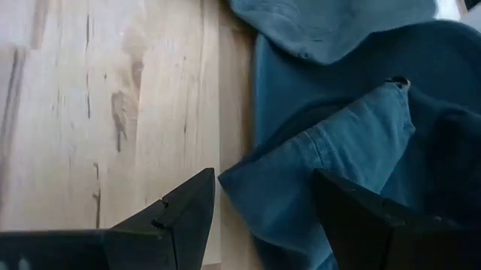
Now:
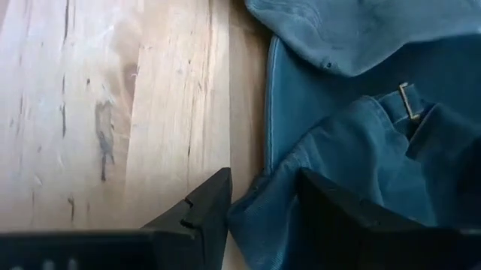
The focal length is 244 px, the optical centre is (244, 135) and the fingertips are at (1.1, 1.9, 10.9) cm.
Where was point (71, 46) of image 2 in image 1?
[92, 50]
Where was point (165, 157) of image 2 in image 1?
[166, 135]
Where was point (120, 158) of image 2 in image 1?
[131, 135]
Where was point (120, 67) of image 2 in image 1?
[129, 64]
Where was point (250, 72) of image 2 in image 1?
[238, 65]
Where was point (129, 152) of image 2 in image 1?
[137, 131]
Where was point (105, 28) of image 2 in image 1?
[117, 34]
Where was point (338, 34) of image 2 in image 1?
[318, 28]
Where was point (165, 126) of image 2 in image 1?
[165, 110]
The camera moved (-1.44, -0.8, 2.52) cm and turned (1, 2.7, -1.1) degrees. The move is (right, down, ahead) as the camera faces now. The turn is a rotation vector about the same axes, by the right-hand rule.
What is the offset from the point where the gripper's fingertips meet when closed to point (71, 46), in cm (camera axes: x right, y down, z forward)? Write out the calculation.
Same point in image 1: (92, 50)
Lens distortion: small
With the camera's turn undone = (92, 50) rotated by (-1, -2.7, 1.1) degrees = (78, 49)
Parallax in x = 78 - 71 = 7 px, too small to triangulate
Depth by eye ≈ 9.4 cm
Right of the camera ≈ -6.8 cm
Down from the camera ≈ -3.4 cm
Offset = (right, down, depth) - fingertips = (-6.8, -3.4, 9.4) - (1.1, 1.9, 10.9) = (-7.9, -5.3, -1.5) cm
Between the fingers? no
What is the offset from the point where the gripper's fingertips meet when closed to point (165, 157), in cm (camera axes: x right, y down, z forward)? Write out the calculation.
Same point in image 1: (166, 135)
Lens distortion: small
With the camera's turn undone = (166, 135) rotated by (-1, -2.7, 1.1) degrees = (153, 138)
Parallax in y = 138 - 157 = -19 px
Pixels from centre = 138 - 135 = 3 px
Depth = (focal length × move down - pixels from centre × move ahead) / parallax = (244 × (-0.8) - 3 × 2.52) / (-19) = (-195.2 - 7.56) / (-19) = -202.76 / (-19) = 10.7 cm
Right of the camera = (x - centre x) × depth / focal length = (165 - 244) × 10.7 / 244 = -3.5 cm
Down from the camera = (y - centre y) × depth / focal length = (157 - 135) × 10.7 / 244 = 1.0 cm
Offset = (right, down, depth) - fingertips = (-3.5, 1.0, 10.7) - (1.1, 1.9, 10.9) = (-4.6, -0.9, -0.2) cm
Between the fingers? maybe
